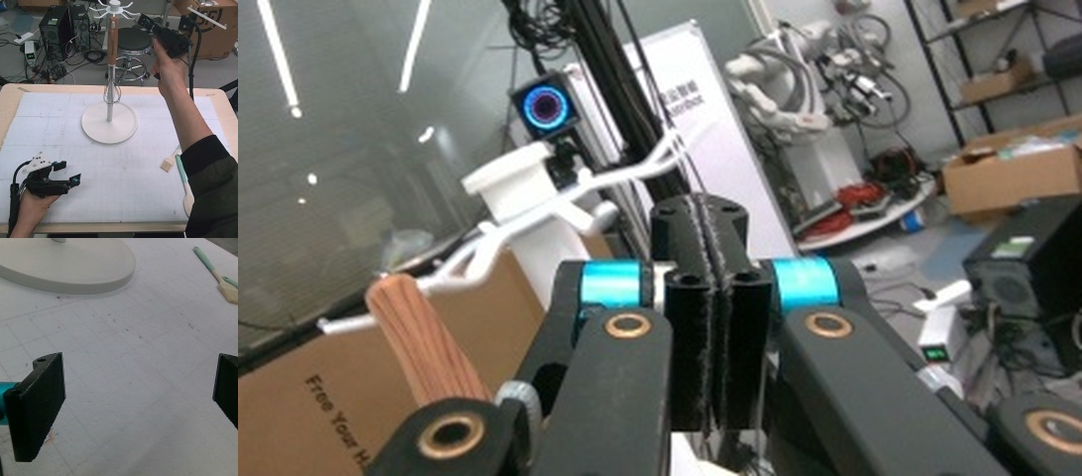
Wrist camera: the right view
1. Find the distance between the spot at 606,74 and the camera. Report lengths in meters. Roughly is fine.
1.38 m
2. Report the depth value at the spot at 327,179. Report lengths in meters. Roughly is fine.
2.44 m
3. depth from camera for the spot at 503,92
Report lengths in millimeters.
2898 mm
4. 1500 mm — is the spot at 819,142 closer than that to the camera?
Nope
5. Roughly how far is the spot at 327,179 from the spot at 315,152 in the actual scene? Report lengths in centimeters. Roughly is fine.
14 cm
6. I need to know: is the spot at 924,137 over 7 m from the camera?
Nope
